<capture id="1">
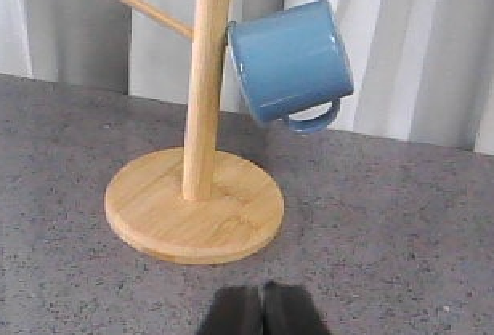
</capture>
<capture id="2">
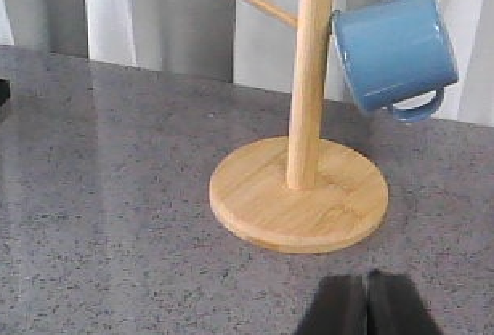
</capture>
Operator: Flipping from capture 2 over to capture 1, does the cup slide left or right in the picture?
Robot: left
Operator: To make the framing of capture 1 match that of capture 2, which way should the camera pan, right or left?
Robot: left
